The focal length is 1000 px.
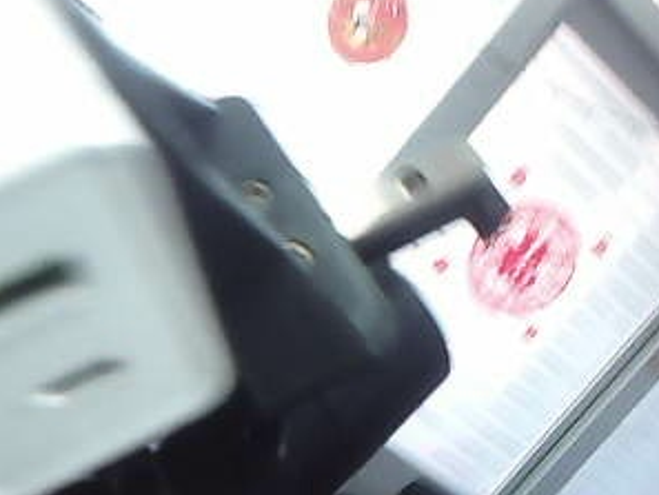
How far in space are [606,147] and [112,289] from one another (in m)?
2.012

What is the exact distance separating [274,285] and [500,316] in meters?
1.967

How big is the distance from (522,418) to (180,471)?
2047mm

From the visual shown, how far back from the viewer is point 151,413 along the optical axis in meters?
0.112

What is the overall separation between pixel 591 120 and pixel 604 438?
2.275 ft

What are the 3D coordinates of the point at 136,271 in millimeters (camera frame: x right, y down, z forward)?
(-19, 2, 98)

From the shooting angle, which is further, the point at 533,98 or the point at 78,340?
the point at 533,98

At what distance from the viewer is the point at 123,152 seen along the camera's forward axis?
0.091 meters

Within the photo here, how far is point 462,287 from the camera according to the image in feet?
6.659

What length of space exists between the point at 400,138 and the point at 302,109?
199 mm

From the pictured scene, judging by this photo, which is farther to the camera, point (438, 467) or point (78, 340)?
point (438, 467)

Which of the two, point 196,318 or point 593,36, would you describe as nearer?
point 196,318

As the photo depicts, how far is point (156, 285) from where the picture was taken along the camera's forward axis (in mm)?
100

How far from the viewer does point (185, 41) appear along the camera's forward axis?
68.84 inches

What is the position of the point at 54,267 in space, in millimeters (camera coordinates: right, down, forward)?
(-25, 2, 92)

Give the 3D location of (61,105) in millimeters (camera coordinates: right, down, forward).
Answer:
(-24, -13, 92)

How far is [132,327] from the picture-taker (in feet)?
0.334

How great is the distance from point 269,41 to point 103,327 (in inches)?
68.14

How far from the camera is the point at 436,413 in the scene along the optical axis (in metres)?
2.092

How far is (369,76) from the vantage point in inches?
73.14

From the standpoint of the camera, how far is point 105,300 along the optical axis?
0.098m
